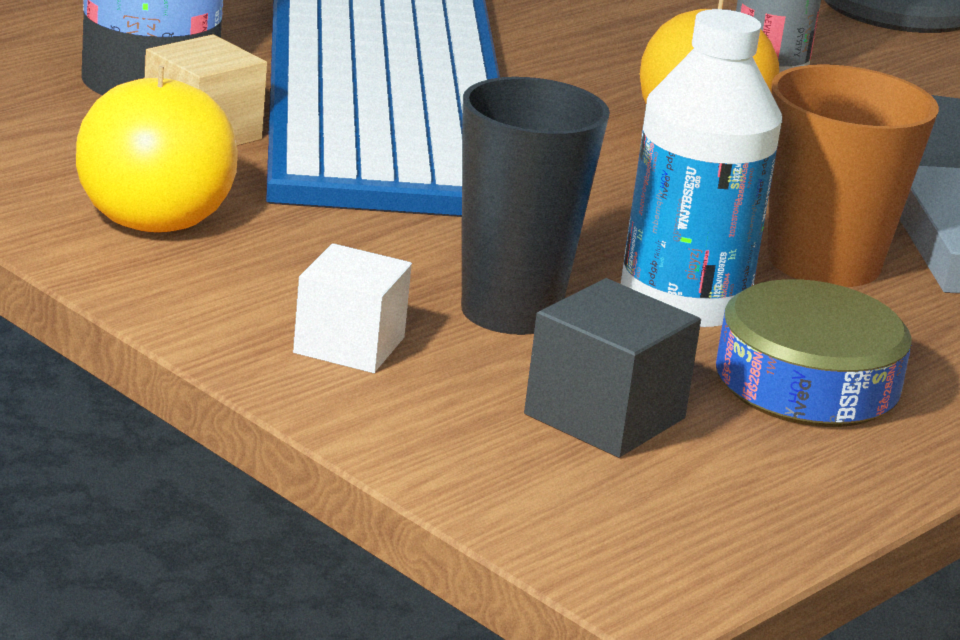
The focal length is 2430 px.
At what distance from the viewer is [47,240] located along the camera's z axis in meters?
1.17

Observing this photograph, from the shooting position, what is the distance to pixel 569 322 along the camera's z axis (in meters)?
1.03

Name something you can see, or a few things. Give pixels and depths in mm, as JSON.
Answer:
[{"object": "can", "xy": [813, 352], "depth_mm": 1065}]

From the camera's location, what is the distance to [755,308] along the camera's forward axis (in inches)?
43.26

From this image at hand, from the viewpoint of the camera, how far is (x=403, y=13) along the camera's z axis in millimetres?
1451

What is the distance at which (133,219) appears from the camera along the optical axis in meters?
1.16

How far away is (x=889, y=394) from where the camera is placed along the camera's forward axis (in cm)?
108.3

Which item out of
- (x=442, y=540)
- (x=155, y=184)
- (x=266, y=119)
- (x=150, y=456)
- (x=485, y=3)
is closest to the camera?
(x=442, y=540)

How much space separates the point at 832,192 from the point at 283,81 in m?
0.33

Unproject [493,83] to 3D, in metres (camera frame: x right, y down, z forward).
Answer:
(0.006, -0.109, 1.122)

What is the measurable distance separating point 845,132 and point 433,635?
909 mm

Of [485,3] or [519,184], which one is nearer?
[519,184]

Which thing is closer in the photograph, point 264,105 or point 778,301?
point 778,301

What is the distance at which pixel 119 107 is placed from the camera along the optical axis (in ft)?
3.77

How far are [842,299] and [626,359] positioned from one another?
149mm

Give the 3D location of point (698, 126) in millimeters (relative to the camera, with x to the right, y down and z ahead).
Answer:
(100, -88, 1112)

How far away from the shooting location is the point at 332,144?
1.26 m

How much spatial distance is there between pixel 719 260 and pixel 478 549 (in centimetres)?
24.5
